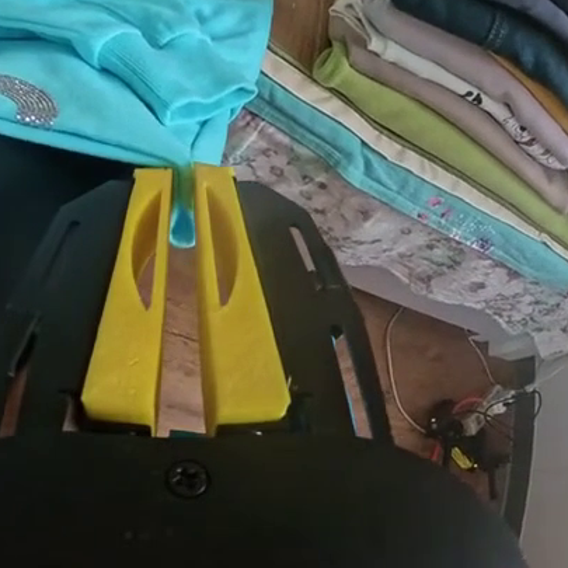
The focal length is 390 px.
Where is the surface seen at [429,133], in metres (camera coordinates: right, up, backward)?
(0.217, 0.199, -0.524)

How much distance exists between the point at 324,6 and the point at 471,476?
148.8 centimetres

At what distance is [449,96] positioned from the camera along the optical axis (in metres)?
0.470

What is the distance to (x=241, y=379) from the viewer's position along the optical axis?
72 mm

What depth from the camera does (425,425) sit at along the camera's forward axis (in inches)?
49.93

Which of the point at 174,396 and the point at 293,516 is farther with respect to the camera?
the point at 174,396

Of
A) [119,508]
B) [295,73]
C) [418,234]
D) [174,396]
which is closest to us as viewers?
[119,508]

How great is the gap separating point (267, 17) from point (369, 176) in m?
0.267

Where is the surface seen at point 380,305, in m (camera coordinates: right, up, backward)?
(0.312, -0.075, -1.287)

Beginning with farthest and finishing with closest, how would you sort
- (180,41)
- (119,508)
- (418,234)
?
(418,234)
(180,41)
(119,508)

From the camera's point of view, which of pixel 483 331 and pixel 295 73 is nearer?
pixel 295 73

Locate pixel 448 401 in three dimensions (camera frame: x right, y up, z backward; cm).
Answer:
(56.8, -42.0, -132.3)

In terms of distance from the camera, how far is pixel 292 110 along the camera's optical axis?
46.6 cm

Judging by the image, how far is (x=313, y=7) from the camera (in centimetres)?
52.5

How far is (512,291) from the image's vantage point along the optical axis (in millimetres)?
895

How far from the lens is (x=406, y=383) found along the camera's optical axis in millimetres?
1271

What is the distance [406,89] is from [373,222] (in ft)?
0.784

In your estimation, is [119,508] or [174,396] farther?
[174,396]

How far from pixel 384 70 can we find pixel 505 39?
0.160 metres

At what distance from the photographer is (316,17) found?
1.696 feet

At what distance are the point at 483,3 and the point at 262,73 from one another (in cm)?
26.6

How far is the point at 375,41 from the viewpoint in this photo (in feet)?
1.376

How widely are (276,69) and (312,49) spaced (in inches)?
3.59
